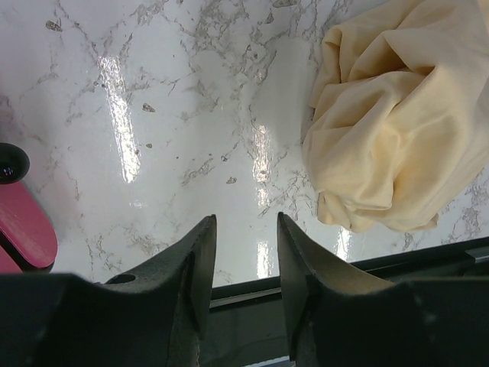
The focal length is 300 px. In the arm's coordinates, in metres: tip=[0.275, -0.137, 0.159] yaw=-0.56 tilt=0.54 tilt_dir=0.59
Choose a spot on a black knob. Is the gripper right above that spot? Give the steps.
Black knob: pixel (14, 160)
Spot straight below the gripper: (210, 145)
Gap right in the image ≈ -0.147 m
Gap up in the image ≈ 0.010 m (measured in the arm's xy plane; from this camera angle, the point appears below the landing spot)
Image right, in the arm's axes = (cos(yaw), sin(yaw)) = (cos(-0.56), sin(-0.56)) = (0.847, -0.531)
Image up, in the arm's axes = (-sin(yaw), cos(yaw)) = (0.531, 0.847)
Move = gap right * image right + gap up * image up = -0.147 * (0.847, -0.531) + 0.010 * (0.531, 0.847) = (-0.119, 0.087) m
New position = tip + move = (0.275, -0.137) + (-0.119, 0.087) = (0.156, -0.050) m
Length of the move = sqrt((-0.119)^2 + 0.087^2) = 0.147 m
Lined up (within 0.02 m)? 0.147 >= 0.02, so no
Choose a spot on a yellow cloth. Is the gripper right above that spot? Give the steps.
Yellow cloth: pixel (396, 141)
Spot straight below the gripper: (210, 145)
Gap right in the image ≈ 0.116 m
Gap up in the image ≈ 0.023 m
Image right, in the arm's axes = (cos(yaw), sin(yaw)) = (cos(-0.56), sin(-0.56)) = (0.847, -0.531)
Image up, in the arm's axes = (-sin(yaw), cos(yaw)) = (0.531, 0.847)
Move = gap right * image right + gap up * image up = 0.116 * (0.847, -0.531) + 0.023 * (0.531, 0.847) = (0.110, -0.042) m
New position = tip + move = (0.275, -0.137) + (0.110, -0.042) = (0.385, -0.179) m
Length of the move = sqrt(0.110^2 + (-0.042)^2) = 0.118 m
Lined up (within 0.02 m)? 0.118 >= 0.02, so no
